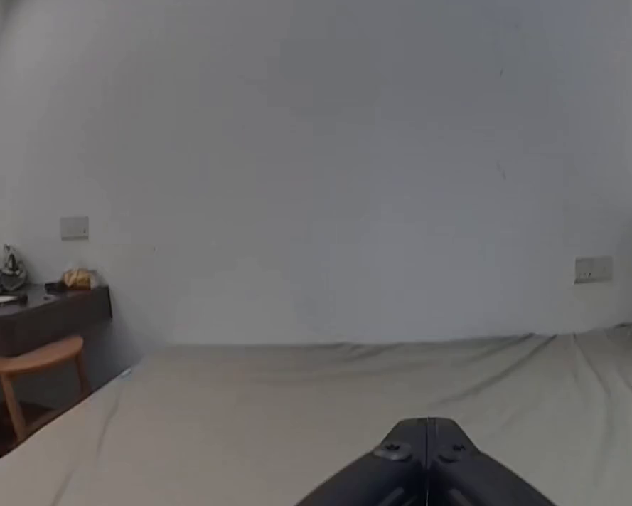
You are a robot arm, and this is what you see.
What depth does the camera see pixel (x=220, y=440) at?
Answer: Close to 34 inches.
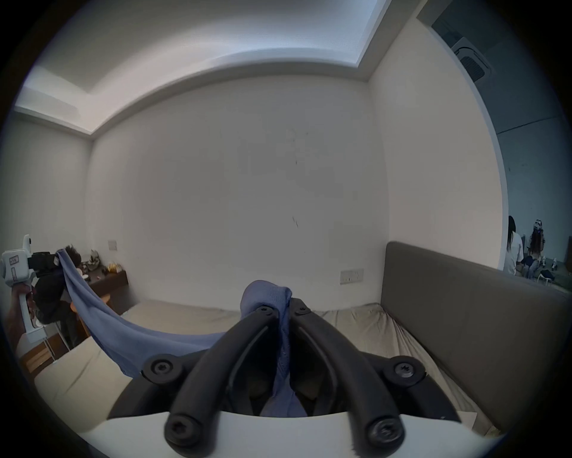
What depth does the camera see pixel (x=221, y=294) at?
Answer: Close to 43 inches.
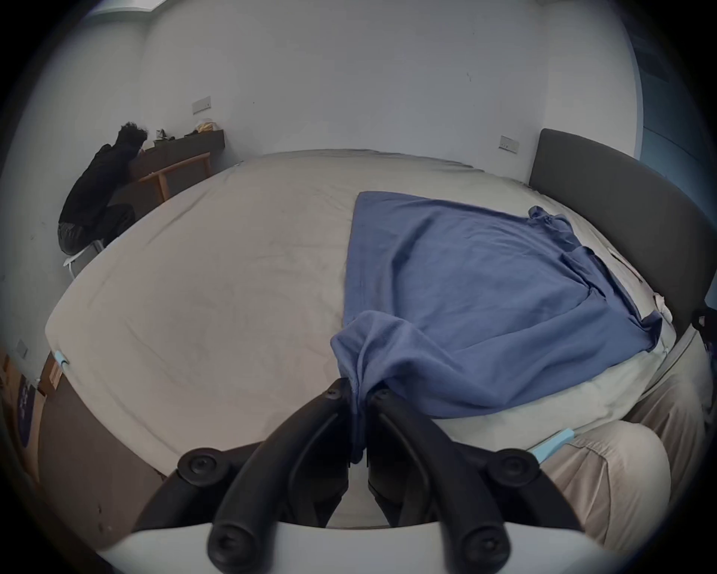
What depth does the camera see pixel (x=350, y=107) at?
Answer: Close to 39 inches.
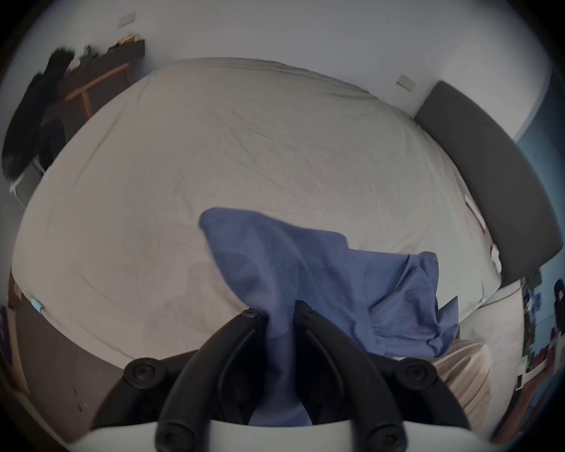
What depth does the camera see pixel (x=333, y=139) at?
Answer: Close to 17 inches.
